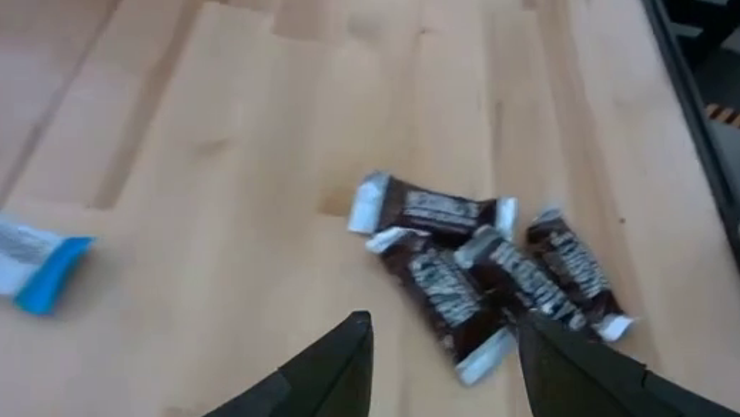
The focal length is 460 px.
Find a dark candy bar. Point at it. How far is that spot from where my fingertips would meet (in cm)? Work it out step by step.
Where the fingertips would meet: pixel (449, 330), depth ≈ 11.0 cm
Dark candy bar: pixel (466, 322), depth ≈ 19.6 cm
Ahead = object depth - fingertip depth = 19.6 - 11.0 = 8.6 cm
Right of the fingertips ≈ 1.6 cm
Down from the fingertips ≈ 1.1 cm
Straight-line distance = √(ahead² + right² + down²) = √(8.6² + 1.6² + 1.1²) = 8.8 cm
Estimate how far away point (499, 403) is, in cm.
19.2
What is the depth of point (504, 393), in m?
0.195
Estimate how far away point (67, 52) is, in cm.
24.0
